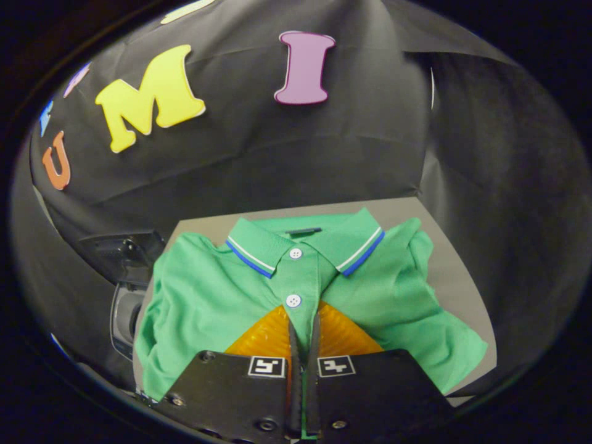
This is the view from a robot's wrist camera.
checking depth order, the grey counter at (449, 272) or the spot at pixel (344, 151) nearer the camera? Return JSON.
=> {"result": "grey counter at (449, 272)"}
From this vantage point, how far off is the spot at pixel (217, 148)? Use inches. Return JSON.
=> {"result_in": 19.3}
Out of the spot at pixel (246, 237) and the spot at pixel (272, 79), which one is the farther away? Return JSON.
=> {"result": "spot at pixel (272, 79)"}
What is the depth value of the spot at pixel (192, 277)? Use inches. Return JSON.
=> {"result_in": 6.2}
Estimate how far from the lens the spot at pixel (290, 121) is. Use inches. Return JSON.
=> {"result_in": 18.2}
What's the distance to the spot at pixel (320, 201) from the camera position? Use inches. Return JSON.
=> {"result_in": 25.2}
